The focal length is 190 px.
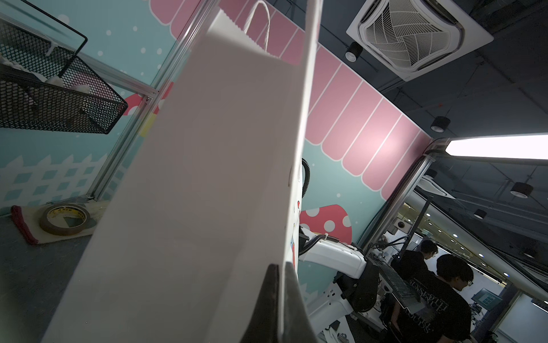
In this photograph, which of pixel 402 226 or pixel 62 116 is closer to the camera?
pixel 62 116

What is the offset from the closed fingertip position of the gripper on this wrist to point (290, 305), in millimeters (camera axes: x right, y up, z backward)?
(5, 6, 29)

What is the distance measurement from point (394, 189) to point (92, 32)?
1045mm

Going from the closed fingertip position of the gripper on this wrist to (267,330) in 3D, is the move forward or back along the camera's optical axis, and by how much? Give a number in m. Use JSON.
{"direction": "back", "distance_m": 0.037}

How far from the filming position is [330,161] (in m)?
0.756

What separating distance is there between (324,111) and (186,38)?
56.5cm

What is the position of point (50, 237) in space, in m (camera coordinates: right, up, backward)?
(-0.586, -0.174, -0.495)

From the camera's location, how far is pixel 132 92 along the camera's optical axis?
0.645 meters

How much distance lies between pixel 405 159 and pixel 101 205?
1148 millimetres

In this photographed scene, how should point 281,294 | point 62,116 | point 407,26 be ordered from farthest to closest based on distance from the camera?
point 407,26
point 62,116
point 281,294

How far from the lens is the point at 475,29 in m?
1.336

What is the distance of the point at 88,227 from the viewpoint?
57.7 centimetres

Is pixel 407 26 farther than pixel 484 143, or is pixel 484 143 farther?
pixel 407 26

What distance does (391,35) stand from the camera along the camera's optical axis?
1.794 metres

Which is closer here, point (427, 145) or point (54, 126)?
point (54, 126)

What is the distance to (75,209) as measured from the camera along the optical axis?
58.0cm

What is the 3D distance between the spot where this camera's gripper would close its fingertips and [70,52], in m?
0.589

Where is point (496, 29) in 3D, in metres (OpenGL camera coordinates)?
(1.675, 0.978, -1.451)

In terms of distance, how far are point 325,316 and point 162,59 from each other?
0.910 meters

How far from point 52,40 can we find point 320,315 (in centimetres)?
79.9

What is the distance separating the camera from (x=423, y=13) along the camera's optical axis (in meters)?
1.454

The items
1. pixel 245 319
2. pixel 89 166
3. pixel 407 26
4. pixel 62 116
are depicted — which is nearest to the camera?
pixel 245 319

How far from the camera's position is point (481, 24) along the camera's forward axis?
1471mm

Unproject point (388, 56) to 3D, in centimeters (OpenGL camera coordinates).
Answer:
(118.1, 108.8, -202.4)

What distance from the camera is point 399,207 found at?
758 millimetres

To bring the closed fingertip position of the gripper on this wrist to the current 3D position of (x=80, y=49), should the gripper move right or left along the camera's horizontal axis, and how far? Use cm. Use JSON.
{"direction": "left", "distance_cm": 41.5}

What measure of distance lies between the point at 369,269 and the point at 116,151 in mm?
911
